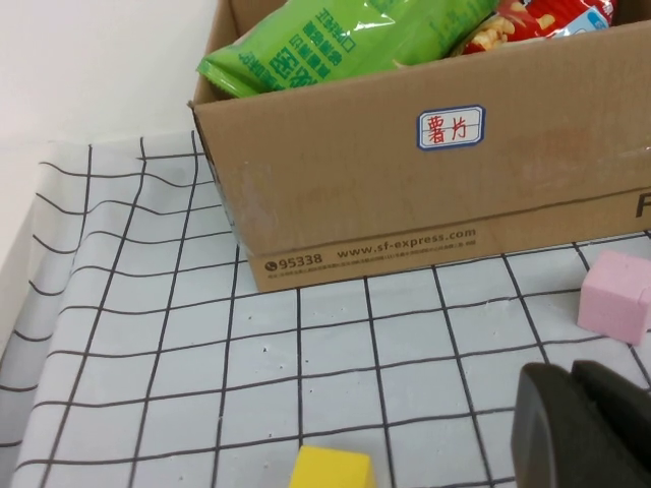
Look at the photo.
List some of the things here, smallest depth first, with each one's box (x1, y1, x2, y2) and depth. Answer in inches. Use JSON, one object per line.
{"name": "pink block", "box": [578, 251, 651, 345], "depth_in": 13.6}
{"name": "green snack bag", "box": [198, 0, 498, 98], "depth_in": 13.9}
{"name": "cardboard box", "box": [192, 0, 651, 291], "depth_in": 14.5}
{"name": "red snack bag", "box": [454, 0, 617, 54], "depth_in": 14.8}

